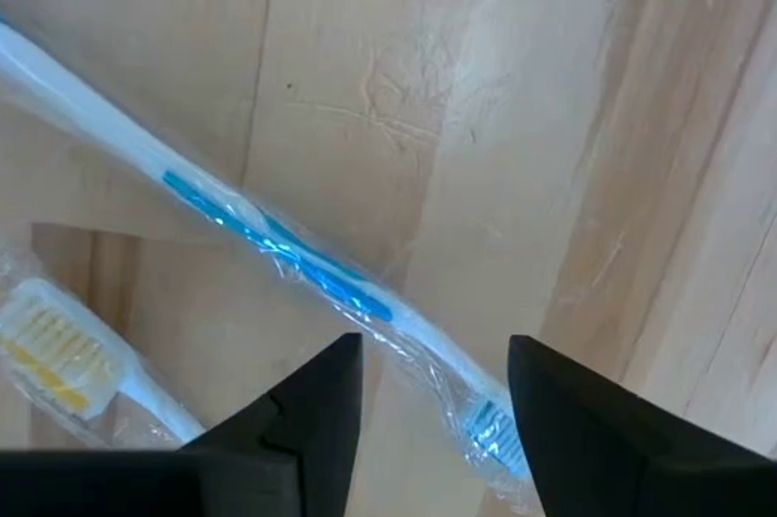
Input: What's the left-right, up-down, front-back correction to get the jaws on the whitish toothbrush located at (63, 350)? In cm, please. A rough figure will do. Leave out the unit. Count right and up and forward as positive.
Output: -8, +0, +0
